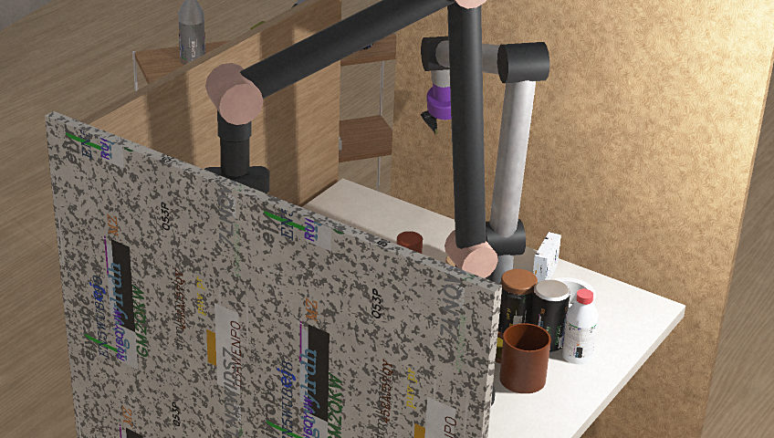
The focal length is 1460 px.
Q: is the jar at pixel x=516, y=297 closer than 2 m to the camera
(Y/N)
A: N
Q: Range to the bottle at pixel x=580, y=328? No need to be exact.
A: 2.6 m
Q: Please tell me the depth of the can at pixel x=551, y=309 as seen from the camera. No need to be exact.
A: 2.6 m
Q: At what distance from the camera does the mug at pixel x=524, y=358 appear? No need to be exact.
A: 2.5 m
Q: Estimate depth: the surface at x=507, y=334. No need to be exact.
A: 2.6 m
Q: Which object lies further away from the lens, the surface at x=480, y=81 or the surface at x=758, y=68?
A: the surface at x=758, y=68
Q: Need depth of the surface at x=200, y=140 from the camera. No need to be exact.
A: 2.7 m
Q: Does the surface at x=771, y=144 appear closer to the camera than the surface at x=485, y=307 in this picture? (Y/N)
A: N
